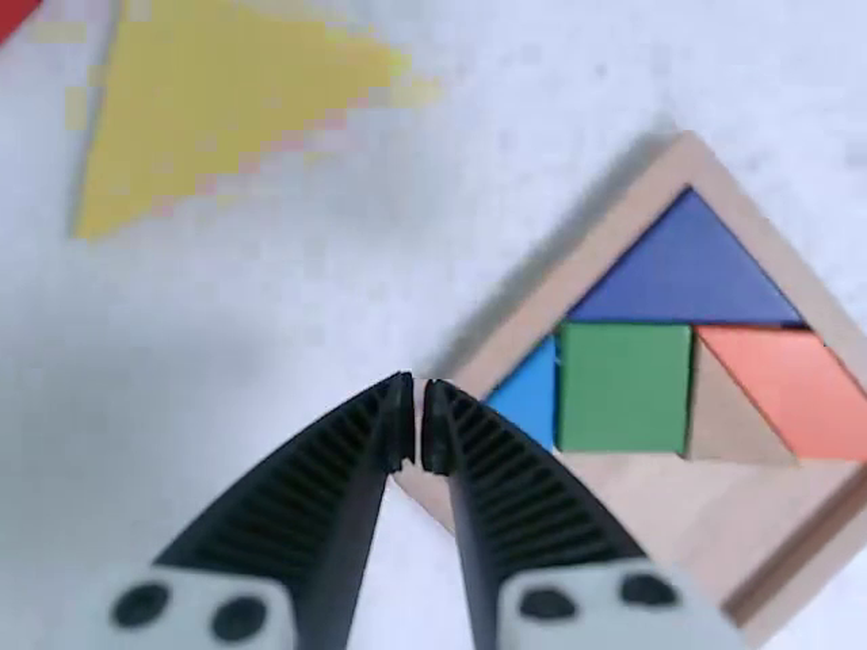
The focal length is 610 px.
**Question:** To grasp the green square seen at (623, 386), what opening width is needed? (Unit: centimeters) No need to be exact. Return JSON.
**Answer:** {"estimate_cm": 4}

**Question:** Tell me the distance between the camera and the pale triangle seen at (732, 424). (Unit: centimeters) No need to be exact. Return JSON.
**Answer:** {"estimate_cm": 17}

